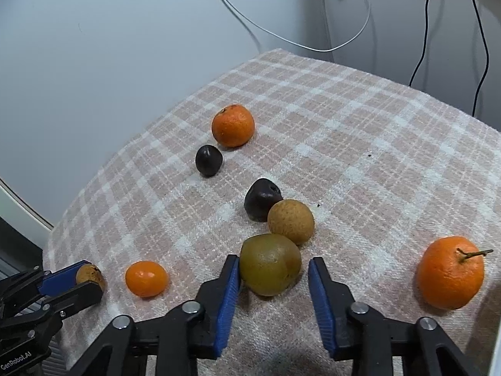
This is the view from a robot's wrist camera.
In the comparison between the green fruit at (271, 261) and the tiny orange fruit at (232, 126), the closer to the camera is the green fruit.
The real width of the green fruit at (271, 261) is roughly 30 mm.
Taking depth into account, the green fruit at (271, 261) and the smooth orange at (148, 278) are 80 mm apart.
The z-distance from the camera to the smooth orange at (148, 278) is 125 mm.
